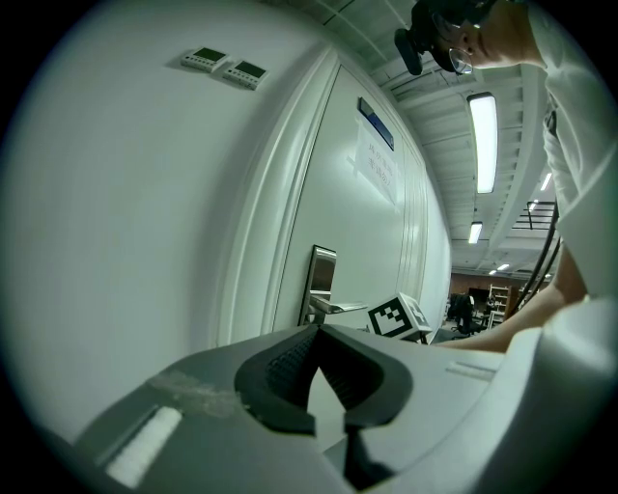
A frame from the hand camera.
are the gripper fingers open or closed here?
Closed, tips together

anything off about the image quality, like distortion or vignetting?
Strong fisheye distortion, dark corners

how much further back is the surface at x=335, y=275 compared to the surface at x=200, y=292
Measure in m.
0.179

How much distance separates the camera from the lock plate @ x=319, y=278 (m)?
0.326

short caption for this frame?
Wrist view facing a white door

